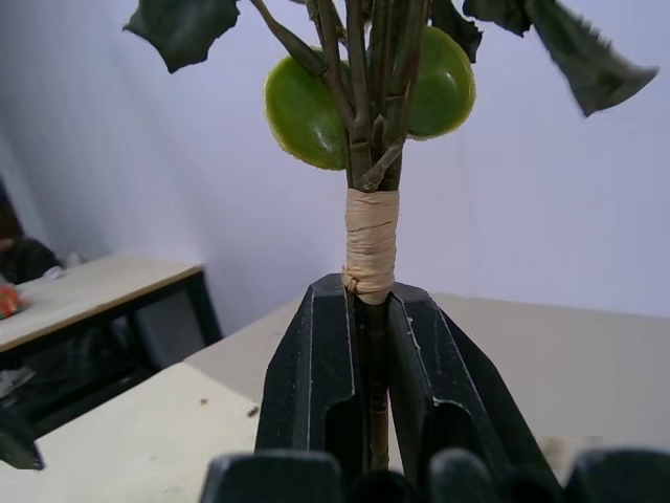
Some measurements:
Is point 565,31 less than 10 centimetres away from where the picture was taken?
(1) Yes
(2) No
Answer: (1)
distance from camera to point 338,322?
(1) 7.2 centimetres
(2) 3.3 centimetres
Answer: (1)
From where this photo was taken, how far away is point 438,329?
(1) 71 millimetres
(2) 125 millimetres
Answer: (1)
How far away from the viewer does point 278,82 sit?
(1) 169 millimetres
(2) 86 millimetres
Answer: (2)
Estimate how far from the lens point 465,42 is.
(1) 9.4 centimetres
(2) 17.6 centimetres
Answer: (1)
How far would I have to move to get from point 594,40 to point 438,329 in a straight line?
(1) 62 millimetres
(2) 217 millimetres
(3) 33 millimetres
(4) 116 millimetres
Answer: (1)
